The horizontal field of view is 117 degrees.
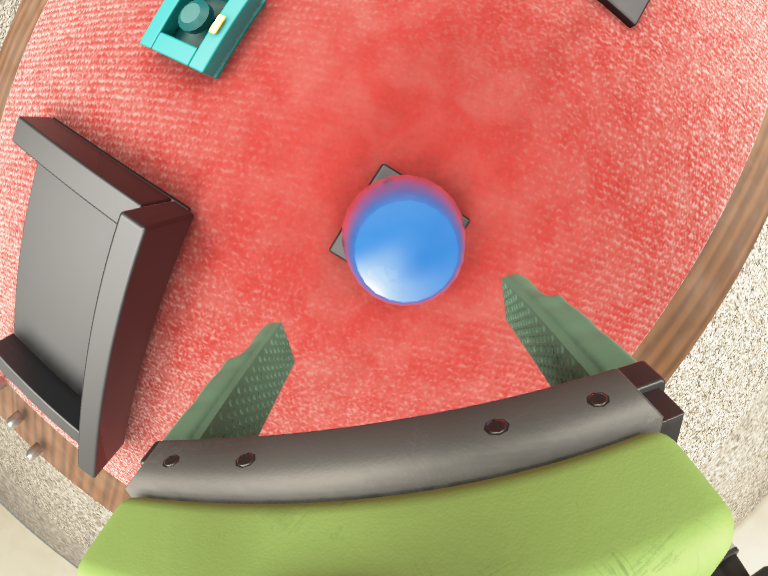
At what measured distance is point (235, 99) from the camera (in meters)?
0.289

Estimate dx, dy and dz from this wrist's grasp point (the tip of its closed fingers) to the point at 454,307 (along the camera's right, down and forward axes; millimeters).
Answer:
(60, 1, 156)

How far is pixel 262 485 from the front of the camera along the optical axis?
0.061m

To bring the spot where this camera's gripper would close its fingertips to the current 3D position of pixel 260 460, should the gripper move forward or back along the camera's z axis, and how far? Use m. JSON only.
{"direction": "back", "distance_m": 0.117}

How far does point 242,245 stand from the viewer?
1.080 ft

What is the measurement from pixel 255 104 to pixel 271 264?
146 millimetres

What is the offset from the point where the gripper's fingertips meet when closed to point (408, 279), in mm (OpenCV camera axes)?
(10, -22, 50)

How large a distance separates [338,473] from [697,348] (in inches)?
74.43

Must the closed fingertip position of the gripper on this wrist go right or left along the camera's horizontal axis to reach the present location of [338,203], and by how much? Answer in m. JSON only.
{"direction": "left", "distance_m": 0.044}

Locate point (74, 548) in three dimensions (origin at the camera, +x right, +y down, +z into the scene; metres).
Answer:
(-3.000, 2.525, 2.134)

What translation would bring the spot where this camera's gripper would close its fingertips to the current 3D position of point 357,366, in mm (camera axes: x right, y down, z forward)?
(-31, 60, 177)

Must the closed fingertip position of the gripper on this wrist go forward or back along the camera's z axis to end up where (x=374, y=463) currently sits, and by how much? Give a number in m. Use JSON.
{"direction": "back", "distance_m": 0.123}

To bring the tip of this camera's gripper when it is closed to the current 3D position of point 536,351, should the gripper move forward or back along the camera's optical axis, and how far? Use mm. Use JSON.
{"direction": "back", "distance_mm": 51}

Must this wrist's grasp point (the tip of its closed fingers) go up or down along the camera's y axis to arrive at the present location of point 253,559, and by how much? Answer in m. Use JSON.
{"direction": "down", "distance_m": 0.023}

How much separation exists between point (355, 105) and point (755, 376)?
2.419m

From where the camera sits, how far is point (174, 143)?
300 millimetres

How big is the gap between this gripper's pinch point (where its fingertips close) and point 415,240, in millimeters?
64

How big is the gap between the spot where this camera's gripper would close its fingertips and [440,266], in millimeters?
63

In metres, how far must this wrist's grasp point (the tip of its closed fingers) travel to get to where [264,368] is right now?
0.067

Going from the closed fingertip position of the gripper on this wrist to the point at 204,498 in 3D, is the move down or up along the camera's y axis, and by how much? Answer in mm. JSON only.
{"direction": "down", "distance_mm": 24}
